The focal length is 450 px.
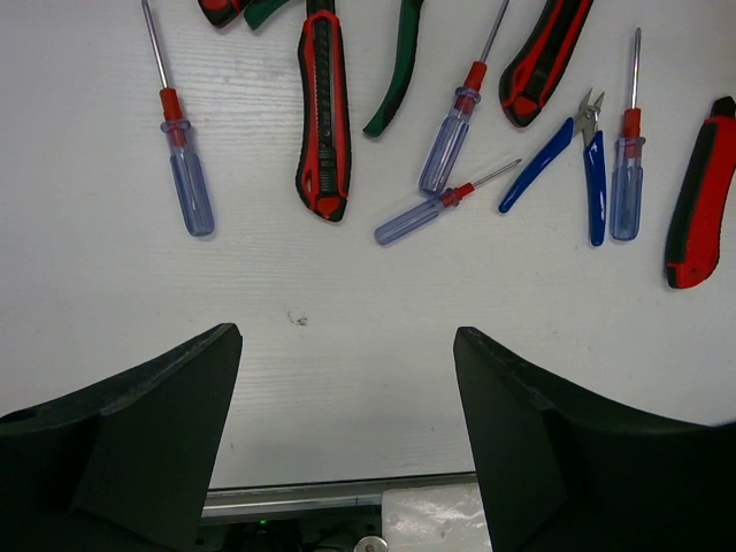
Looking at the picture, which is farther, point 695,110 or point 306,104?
point 695,110

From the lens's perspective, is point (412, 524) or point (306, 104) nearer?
point (306, 104)

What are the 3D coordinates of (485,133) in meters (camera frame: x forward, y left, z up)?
(0.348, -0.095, 0.116)

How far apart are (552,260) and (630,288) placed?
7.6cm

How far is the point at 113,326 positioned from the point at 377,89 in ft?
0.877

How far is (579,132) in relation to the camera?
35.6cm

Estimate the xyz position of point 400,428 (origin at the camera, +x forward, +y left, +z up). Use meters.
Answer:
(0.374, -0.031, -0.121)

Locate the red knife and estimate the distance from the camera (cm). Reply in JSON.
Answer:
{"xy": [322, 115], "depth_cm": 31.8}

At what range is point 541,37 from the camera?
0.328 metres

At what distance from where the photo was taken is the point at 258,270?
0.343m

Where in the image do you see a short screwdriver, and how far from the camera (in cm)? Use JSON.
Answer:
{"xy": [428, 213], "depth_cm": 34.0}

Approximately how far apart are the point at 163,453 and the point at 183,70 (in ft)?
0.999

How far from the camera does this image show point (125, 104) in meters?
0.317

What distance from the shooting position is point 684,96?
0.362 metres

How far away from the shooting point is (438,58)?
1.103 feet

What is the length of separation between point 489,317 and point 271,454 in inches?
8.27

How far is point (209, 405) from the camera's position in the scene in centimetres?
12.2

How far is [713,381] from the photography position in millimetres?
401

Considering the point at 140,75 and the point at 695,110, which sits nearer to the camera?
the point at 140,75
